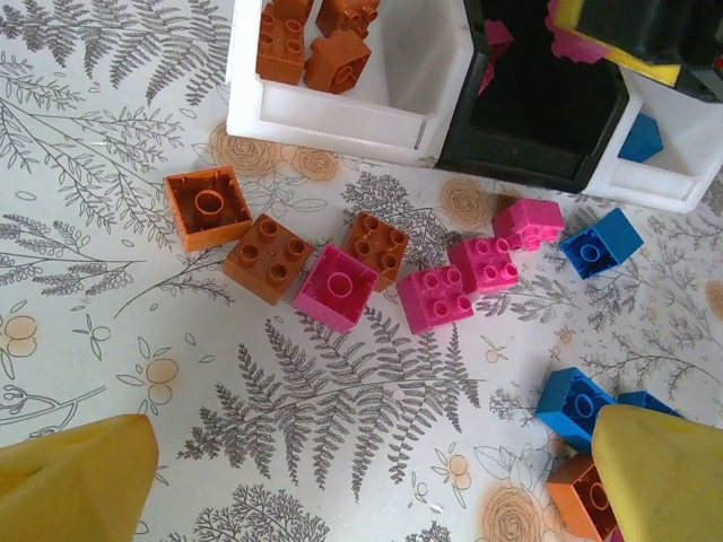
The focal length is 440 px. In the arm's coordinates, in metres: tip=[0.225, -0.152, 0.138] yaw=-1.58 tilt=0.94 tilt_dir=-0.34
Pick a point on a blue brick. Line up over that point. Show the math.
Blue brick: pixel (641, 138)
Where the gripper would land: (261, 452)
Gap right in the image ≈ 0.274 m
Gap up in the image ≈ 0.235 m
Image right, in the arm's axes = (cos(yaw), sin(yaw)) = (cos(-1.58), sin(-1.58)) = (-0.009, -1.000)
Image up, in the arm's axes = (-sin(yaw), cos(yaw)) = (1.000, -0.009)
Move = gap right * image right + gap up * image up = 0.274 * (-0.009, -1.000) + 0.235 * (1.000, -0.009) = (0.233, -0.276) m
New position = tip + move = (0.225, -0.152) + (0.233, -0.276) = (0.458, -0.428) m
Distance to move = sqrt(0.233^2 + (-0.276)^2) = 0.361 m
Already lined up (within 0.02 m)? 0.361 >= 0.02, so no
